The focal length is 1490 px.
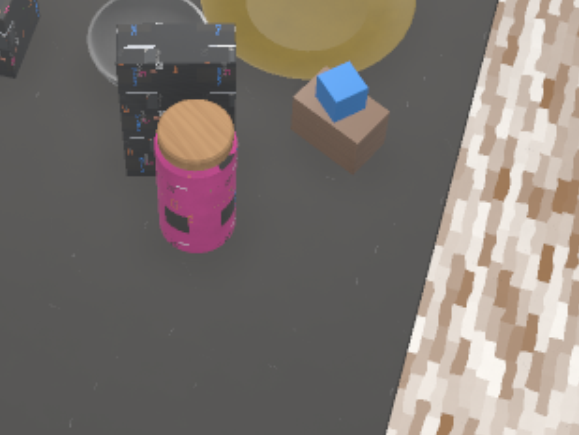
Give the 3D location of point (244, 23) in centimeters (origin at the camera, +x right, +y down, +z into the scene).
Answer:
(-4.3, -18.5, 141.4)

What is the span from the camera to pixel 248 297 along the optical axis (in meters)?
1.280

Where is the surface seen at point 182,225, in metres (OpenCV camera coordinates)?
(-0.090, 0.007, 1.254)

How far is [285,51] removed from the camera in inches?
55.15

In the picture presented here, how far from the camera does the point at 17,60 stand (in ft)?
4.507

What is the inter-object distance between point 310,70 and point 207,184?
0.761 ft

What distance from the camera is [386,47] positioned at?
4.567 feet

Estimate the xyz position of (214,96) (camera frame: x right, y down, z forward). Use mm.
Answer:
(-62, -100, 1228)

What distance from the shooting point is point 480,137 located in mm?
2356

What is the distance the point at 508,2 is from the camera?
249.1 centimetres

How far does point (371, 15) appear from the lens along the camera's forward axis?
4.680 feet

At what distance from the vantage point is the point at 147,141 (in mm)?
1284

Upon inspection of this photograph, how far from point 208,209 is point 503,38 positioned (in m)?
1.327

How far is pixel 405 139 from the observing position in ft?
4.481
